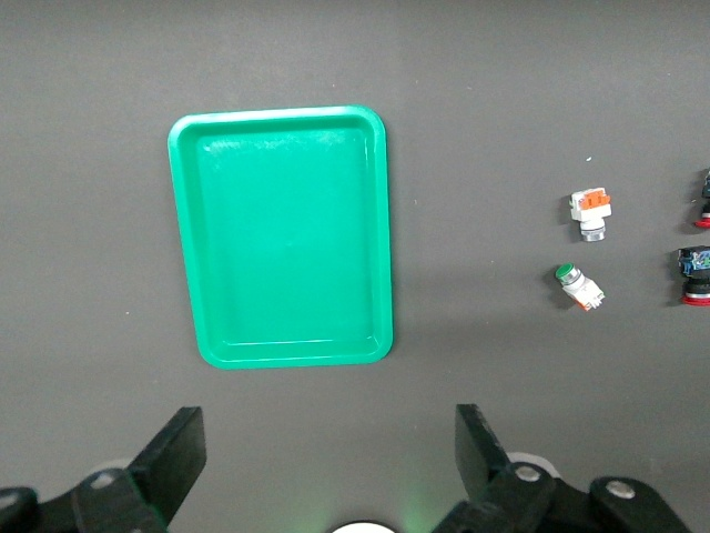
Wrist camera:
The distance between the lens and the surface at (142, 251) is 58 centimeters.
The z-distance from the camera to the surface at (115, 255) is 58 centimeters.
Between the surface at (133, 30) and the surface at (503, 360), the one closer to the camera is the surface at (133, 30).
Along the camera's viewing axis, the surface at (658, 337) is 60 centimeters out.
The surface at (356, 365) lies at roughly 62 centimeters from the camera.
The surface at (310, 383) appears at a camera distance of 62 centimeters.
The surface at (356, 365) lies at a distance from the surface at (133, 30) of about 51 centimeters.
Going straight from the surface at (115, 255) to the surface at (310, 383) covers 32 centimeters.
